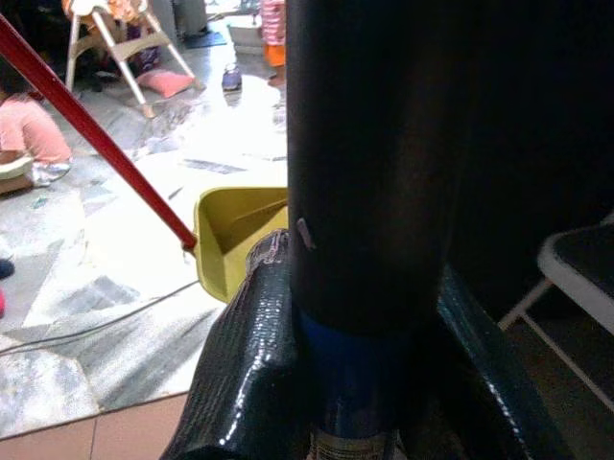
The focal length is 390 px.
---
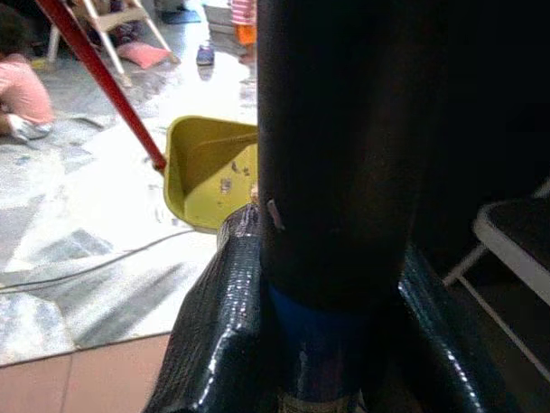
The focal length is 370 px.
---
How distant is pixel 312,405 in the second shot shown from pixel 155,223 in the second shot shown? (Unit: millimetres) Best guess: 1214 mm.
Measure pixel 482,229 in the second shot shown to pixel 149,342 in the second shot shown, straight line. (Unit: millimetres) About 792 mm.
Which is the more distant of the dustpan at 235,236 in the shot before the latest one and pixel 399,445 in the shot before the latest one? It's the dustpan at 235,236 in the shot before the latest one.
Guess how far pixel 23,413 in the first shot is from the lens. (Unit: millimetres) Depth: 851 mm.
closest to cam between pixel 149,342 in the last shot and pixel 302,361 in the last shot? Pixel 302,361 in the last shot is closer to the camera.
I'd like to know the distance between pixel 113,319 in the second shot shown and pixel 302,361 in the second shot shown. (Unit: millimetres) Somewhere around 1016 mm.
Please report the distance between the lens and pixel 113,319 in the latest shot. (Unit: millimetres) 949 mm or so.
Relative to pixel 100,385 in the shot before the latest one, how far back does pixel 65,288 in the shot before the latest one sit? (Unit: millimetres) Around 227 mm, I think.
